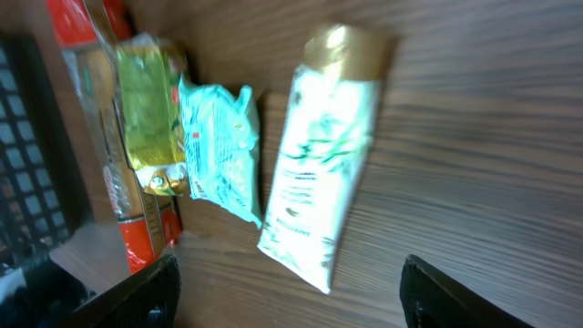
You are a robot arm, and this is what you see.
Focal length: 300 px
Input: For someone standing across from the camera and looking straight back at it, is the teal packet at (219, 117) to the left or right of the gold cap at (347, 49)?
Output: right
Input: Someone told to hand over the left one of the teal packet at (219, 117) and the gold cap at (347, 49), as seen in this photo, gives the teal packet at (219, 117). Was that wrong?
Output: no
